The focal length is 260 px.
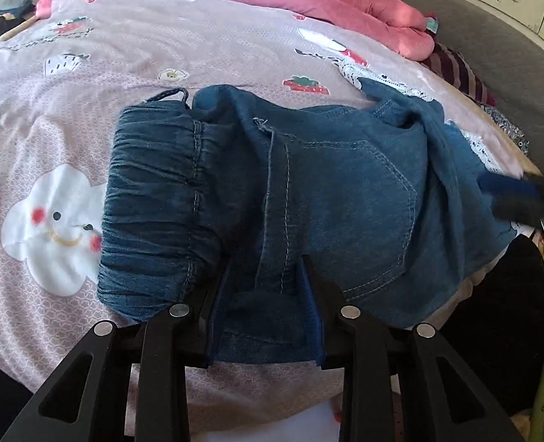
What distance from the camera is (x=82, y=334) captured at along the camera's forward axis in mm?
85

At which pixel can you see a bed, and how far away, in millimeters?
(56, 138), 124 millimeters

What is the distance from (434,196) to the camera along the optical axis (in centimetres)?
15.6

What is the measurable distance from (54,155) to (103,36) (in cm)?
29.1

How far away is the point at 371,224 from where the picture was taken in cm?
13.4

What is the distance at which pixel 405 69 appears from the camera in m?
0.51

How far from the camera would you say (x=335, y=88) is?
11.53 inches

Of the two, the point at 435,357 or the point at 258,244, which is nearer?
the point at 435,357

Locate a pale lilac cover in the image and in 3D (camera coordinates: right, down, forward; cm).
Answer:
(180, 47), at (-11.9, -22.6, 26.1)

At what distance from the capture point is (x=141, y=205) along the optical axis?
9.0 cm

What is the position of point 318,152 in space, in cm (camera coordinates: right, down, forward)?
(2.6, -3.8, 13.6)

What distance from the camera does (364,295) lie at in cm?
12.4

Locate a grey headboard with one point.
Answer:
(490, 47)

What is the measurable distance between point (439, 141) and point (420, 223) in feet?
0.26

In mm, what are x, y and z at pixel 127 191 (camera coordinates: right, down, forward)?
(-57, -11, 88)

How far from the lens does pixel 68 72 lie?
0.570ft

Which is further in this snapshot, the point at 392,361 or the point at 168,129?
the point at 168,129

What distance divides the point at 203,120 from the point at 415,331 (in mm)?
121

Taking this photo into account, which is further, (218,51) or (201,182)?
(218,51)
